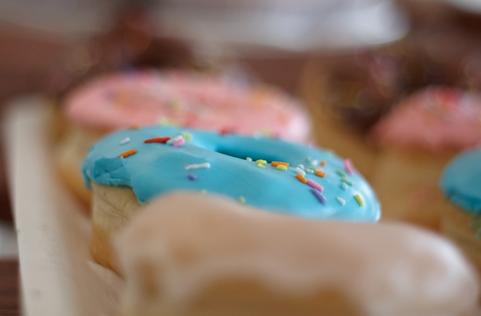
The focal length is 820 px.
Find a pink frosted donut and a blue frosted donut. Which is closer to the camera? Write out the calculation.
Pink frosted donut: pixel (186, 104), depth: about 31.9 cm
Blue frosted donut: pixel (234, 172), depth: about 21.8 cm
Depths: 21.8 < 31.9
Closer to the camera: blue frosted donut
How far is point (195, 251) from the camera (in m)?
0.183
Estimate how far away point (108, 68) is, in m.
0.371
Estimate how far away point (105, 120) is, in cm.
30.2
